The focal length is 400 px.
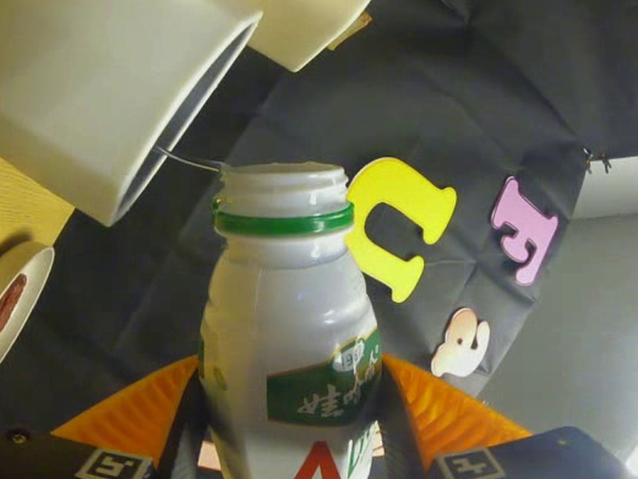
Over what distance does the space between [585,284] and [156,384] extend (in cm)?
231.5

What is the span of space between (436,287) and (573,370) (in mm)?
1302

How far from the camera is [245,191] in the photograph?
9.8cm

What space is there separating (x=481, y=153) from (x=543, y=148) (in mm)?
364

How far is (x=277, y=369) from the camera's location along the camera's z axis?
99 mm

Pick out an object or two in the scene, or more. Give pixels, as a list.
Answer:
- green neck ring [285, 227]

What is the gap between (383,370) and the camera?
5.00 inches

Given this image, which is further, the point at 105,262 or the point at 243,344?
the point at 105,262

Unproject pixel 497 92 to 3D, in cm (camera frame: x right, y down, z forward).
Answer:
(60.3, -54.0, 115.4)

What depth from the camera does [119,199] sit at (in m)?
0.08

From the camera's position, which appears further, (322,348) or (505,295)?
(505,295)

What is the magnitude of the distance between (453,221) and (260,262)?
107.4cm

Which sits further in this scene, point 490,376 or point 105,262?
point 490,376

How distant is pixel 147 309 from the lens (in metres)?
0.75

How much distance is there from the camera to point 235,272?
10.3 cm

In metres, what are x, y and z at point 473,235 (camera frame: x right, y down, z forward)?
(0.459, -0.005, 1.137)

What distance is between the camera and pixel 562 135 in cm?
133.6

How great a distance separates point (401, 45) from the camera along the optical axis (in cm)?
98.3
